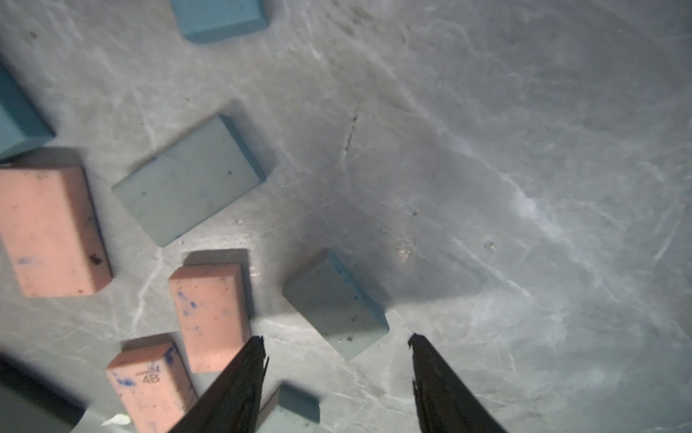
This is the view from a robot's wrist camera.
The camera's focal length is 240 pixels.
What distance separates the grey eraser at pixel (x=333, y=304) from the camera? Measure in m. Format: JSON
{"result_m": 0.102}

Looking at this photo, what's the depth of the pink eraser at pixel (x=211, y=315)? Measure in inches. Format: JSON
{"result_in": 3.9}

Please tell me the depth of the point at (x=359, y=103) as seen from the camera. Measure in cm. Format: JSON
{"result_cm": 8.9}

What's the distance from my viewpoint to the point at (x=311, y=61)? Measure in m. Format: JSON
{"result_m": 0.084}

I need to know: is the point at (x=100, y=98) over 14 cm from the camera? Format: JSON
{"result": false}

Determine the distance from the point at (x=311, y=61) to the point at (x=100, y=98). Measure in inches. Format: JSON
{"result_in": 2.9}

